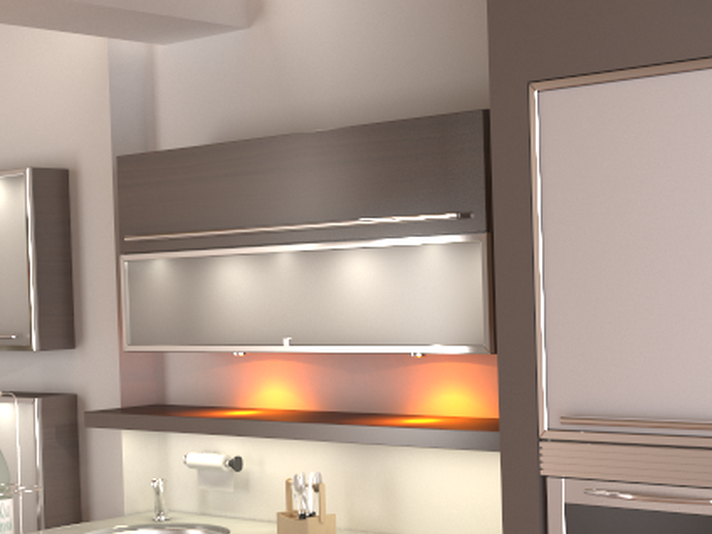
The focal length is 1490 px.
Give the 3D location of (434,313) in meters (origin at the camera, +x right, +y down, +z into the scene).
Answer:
(0.20, 0.12, 3.75)

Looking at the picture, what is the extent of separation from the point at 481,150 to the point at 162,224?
3.91 feet

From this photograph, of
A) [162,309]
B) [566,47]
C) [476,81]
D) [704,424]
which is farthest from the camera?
[162,309]

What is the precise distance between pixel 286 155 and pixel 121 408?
1.17 metres

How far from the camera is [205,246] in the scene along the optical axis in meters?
4.30

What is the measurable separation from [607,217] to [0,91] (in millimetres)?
2824

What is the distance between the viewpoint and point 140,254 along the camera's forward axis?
14.8 ft

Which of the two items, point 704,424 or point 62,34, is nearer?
point 704,424

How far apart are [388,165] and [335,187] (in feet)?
0.64

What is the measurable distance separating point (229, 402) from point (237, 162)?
878mm

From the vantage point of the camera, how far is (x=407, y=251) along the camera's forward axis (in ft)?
12.5

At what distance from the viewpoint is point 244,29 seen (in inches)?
182

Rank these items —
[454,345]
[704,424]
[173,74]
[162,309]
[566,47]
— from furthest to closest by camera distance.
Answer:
1. [173,74]
2. [162,309]
3. [454,345]
4. [566,47]
5. [704,424]

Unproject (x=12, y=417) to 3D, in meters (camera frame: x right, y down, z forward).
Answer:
(-1.14, 0.50, 4.95)

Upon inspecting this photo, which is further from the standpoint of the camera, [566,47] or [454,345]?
[454,345]

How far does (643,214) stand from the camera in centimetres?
302

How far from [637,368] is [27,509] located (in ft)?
8.42

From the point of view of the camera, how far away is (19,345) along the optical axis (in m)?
4.91

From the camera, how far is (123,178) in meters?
4.54

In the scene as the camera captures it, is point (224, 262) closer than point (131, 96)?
Yes

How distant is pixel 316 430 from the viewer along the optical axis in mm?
4036

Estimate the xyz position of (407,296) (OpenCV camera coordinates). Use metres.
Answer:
(0.13, 0.08, 3.81)

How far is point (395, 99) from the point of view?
423cm
